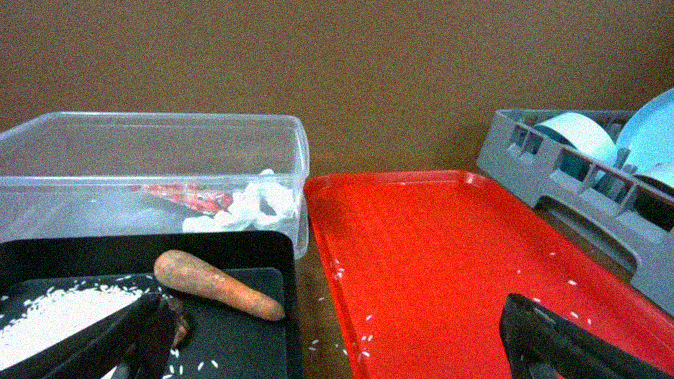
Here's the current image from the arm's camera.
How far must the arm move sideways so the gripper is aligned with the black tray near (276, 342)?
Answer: 49 mm to the left
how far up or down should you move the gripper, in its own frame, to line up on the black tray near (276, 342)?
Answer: 163 mm down
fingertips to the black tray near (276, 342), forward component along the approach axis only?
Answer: 125 mm
